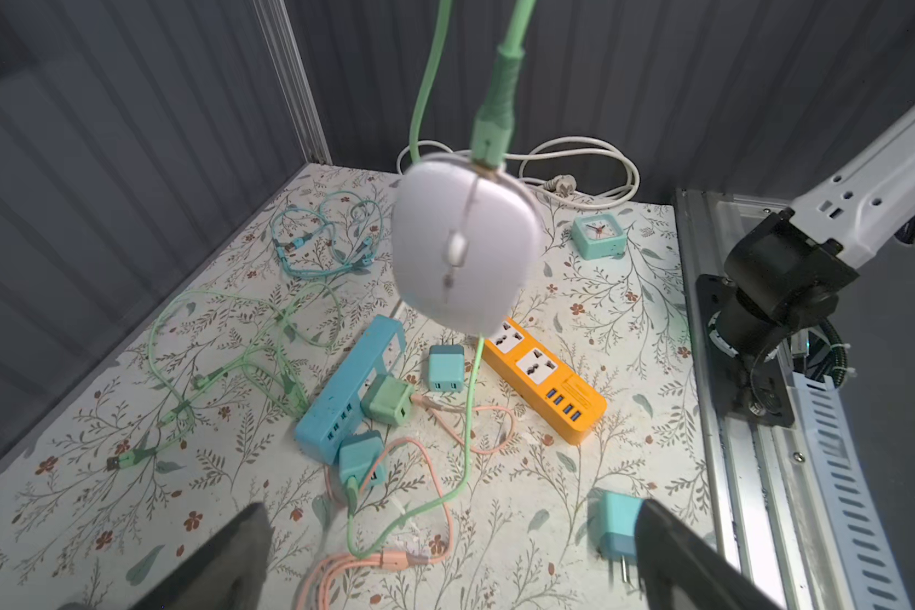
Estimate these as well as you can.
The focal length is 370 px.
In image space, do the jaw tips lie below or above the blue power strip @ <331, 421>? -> Below
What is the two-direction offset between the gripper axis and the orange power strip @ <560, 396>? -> Right: 115mm, then down: 159mm
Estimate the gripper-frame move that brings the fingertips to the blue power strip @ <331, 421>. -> Left: 113mm, then down: 160mm, then forward: 206mm
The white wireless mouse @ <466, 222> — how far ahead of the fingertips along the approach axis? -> 48mm
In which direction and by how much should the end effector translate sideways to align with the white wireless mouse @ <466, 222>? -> Right: 5mm
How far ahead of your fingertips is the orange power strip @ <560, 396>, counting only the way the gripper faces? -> 240mm
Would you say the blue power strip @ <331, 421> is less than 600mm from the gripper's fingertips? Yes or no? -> Yes
